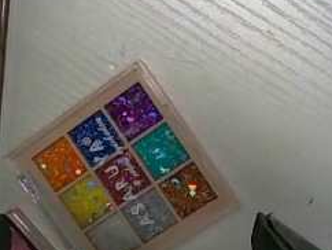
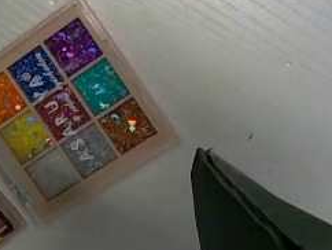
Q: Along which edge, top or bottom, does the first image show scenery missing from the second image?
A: Top
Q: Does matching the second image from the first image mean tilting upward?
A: No
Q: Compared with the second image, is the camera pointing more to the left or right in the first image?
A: Left
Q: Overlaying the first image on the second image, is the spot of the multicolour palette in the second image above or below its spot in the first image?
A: Above
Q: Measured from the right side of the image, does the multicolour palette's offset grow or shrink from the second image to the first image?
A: Shrink
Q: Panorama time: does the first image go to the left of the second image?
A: Yes
